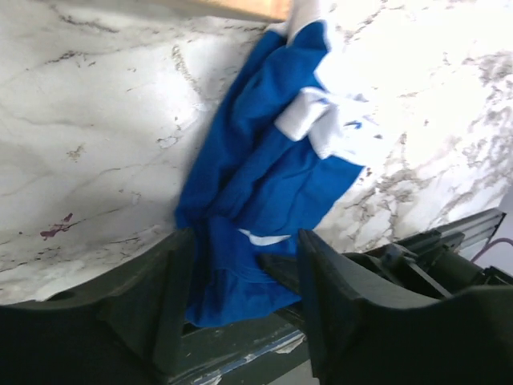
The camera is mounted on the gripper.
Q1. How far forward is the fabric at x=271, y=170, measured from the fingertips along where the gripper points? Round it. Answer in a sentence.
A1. The remaining forward travel before the fingers are even with the fabric at x=271, y=170 is 3cm.

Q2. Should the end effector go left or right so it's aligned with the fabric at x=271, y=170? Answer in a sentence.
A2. Relative to the end effector, the fabric at x=271, y=170 falls on the right.

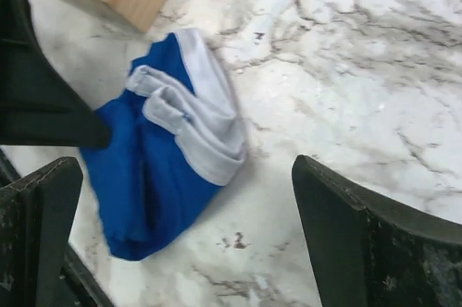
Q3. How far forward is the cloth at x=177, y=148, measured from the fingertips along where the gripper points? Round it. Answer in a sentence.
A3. The remaining forward travel before the fingers are even with the cloth at x=177, y=148 is 5cm.

